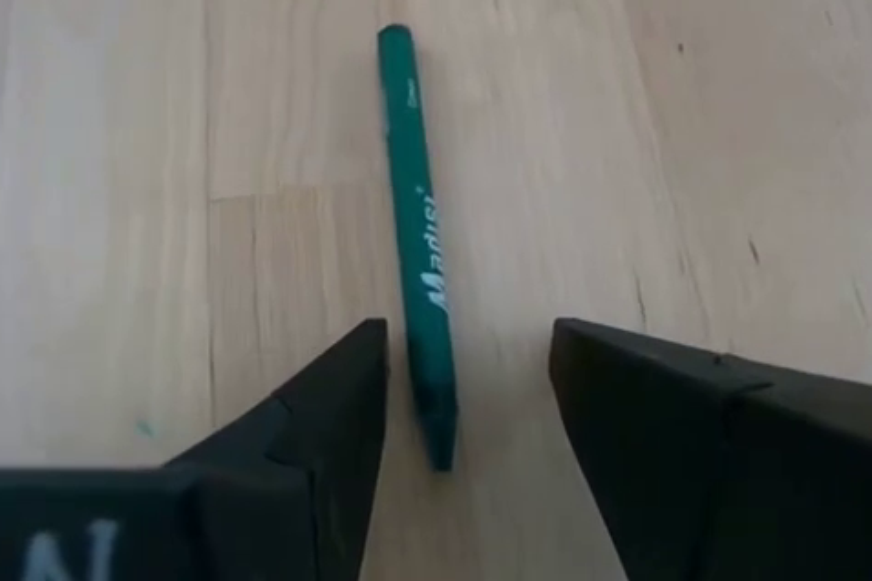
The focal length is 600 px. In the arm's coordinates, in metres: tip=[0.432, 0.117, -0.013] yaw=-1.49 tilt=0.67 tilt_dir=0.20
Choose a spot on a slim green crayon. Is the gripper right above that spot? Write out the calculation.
Slim green crayon: at (417, 234)
Where the gripper would land: (479, 353)
Error right in the picture ≈ -0.011 m
Error up in the picture ≈ 0.021 m
Picture right, in the arm's axes = (cos(yaw), sin(yaw)) = (cos(-1.49), sin(-1.49)) = (0.081, -0.997)
Picture up, in the arm's axes = (-sin(yaw), cos(yaw)) = (0.997, 0.081)
Move = error right × picture right + error up × picture up = -0.011 × (0.081, -0.997) + 0.021 × (0.997, 0.081) = (0.020, 0.013) m
Target = tip + move = (0.432, 0.117) + (0.020, 0.013) = (0.452, 0.130) m
Length of the move = √(0.020² + 0.013²) = 0.024 m
Lined up (within 0.02 m)? 0.024 ≥ 0.02, so no
